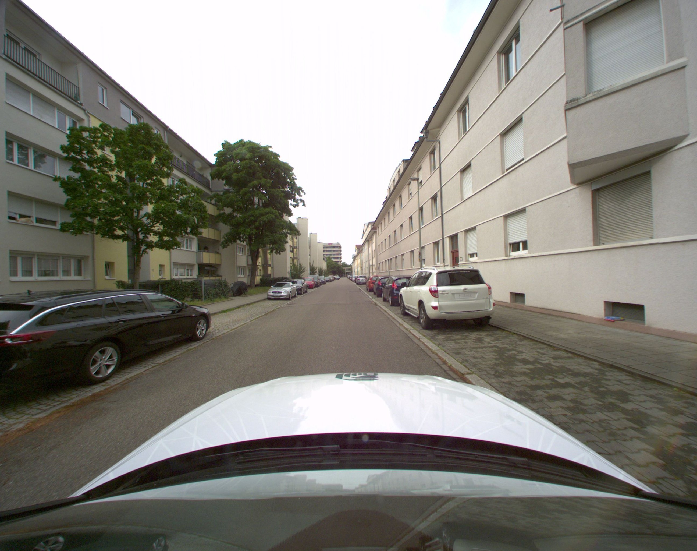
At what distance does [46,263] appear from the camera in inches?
558

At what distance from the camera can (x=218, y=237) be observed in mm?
30954

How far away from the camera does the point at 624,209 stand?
222 inches

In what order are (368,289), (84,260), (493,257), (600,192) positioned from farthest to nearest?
(368,289)
(84,260)
(493,257)
(600,192)

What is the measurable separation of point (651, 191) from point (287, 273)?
39.8 m

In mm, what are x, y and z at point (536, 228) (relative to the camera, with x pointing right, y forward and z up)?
(5663, 8064, 1374)

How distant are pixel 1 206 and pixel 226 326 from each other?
42.4 feet

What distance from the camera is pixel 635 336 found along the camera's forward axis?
196 inches

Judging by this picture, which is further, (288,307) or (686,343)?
(288,307)

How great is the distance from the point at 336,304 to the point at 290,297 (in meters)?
6.88

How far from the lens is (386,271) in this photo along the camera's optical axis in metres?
37.8

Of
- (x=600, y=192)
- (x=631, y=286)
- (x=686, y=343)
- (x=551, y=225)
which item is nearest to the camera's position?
(x=686, y=343)

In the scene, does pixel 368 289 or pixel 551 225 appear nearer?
pixel 551 225

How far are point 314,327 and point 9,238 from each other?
51.9 ft

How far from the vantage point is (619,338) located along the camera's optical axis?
4.98 meters

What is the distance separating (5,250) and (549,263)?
22169 mm

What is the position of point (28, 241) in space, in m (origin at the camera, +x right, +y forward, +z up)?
(-16.08, 12.90, 1.58)

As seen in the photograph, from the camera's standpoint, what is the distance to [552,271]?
750 centimetres

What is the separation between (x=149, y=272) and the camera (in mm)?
20964

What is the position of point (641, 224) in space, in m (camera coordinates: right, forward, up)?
(5.88, 5.32, 0.99)

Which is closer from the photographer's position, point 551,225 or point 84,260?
point 551,225

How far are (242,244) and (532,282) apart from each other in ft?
110

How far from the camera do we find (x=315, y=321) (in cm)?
894
